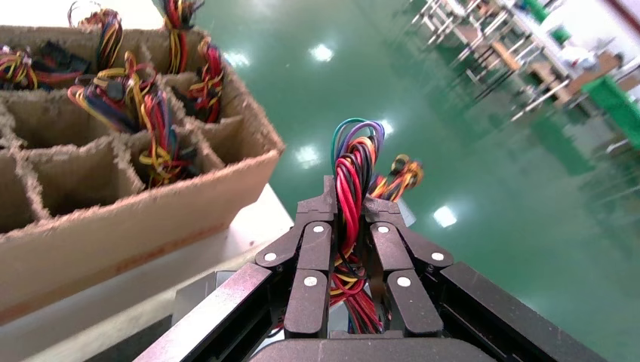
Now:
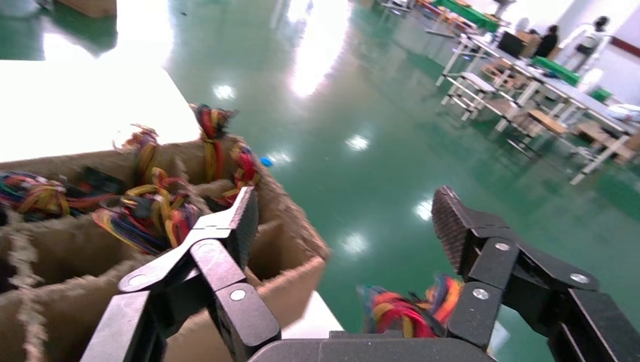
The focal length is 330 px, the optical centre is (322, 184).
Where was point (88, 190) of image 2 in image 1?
[54, 66]
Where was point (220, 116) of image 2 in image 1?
[186, 5]
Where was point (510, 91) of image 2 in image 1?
[480, 19]
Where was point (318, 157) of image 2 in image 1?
[279, 63]
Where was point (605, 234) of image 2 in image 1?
[527, 167]
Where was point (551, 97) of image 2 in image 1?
[516, 31]
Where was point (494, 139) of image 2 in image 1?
[454, 68]
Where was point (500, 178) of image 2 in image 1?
[451, 106]
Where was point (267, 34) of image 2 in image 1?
out of view
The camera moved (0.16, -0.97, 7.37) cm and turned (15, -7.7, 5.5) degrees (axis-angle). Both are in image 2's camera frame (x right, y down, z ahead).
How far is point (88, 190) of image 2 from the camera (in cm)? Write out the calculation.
In image 1: (54, 66)
Lens distortion: small
With the camera's turn undone = (54, 66) rotated by (-15, 7.7, -5.5) degrees = (126, 184)
Shift in x = 126 - 88 = 38 px
Pixels from centre = 126 - 322 = -196 px
Depth = (focal length * move right - pixels from centre * move ahead) / shift = (330 * 0.16 - (-196) * 7.37) / 38 = (52.8 - (-1444.52)) / 38 = 1497.32 / 38 = 39.4 cm
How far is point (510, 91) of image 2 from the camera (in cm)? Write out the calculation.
In image 1: (480, 19)
Lens distortion: small
With the camera's turn undone = (480, 19) rotated by (-15, 7.7, -5.5) degrees = (507, 93)
Shift in x = 507 - 510 = -3 px, too small to triangulate
Depth by eye: about 377.2 cm
